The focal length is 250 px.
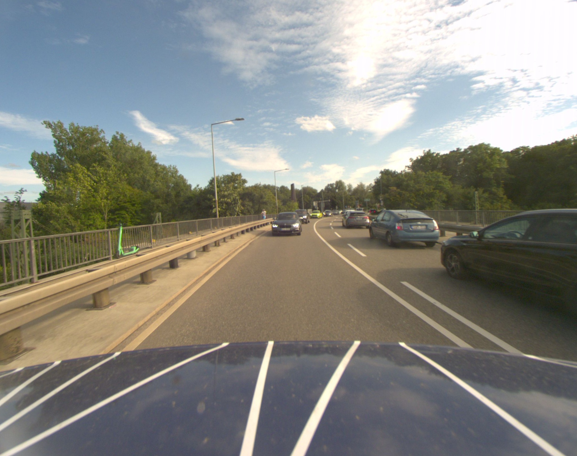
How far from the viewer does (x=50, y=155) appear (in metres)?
54.4

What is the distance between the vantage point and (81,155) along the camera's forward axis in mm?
54142

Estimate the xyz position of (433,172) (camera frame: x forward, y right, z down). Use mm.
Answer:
(59581, 32502, -12626)

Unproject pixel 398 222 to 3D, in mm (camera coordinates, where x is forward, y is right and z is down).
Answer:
(10009, 4123, -232)

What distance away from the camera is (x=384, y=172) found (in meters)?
77.3

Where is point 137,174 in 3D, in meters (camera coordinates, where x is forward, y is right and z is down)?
(59.66, -37.49, -13.09)

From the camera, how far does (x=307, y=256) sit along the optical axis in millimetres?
9226

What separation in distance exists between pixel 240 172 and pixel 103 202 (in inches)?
887

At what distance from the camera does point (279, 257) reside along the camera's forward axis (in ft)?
29.8

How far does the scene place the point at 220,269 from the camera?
7.37 meters

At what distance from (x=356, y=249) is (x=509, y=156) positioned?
75.4 meters

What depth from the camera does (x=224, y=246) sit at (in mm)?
11028

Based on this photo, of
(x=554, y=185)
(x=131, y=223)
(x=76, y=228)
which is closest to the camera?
(x=76, y=228)

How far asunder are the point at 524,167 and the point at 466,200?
2810cm

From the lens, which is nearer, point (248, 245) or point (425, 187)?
point (248, 245)

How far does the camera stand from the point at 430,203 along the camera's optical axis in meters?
54.8

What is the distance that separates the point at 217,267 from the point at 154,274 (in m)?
2.66

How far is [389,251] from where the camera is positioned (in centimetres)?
1030

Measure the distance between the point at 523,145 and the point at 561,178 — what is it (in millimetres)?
14743

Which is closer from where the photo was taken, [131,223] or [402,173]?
[131,223]

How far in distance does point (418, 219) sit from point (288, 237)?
7.52 m

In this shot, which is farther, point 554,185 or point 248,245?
point 554,185

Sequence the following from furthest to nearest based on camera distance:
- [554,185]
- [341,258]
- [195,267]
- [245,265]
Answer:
[554,185]
[341,258]
[245,265]
[195,267]
